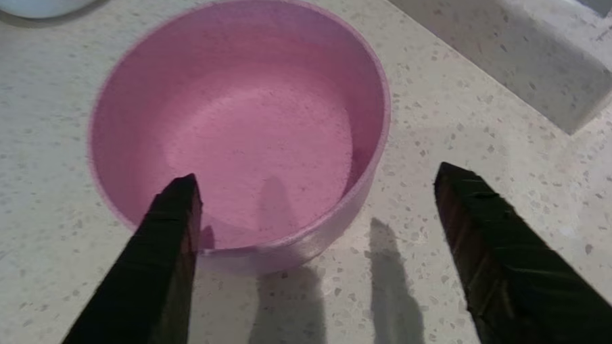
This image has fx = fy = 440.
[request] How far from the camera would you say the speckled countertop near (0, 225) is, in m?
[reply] approx. 0.221 meters
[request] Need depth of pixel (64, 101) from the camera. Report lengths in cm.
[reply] approx. 26.0 centimeters
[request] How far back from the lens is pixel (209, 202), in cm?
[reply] approx. 20.5 centimeters
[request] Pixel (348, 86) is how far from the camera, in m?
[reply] approx. 0.198 meters
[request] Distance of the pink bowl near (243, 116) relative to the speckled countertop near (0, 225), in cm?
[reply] approx. 14.2 centimeters
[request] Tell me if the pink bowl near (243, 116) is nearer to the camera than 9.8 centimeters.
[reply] no
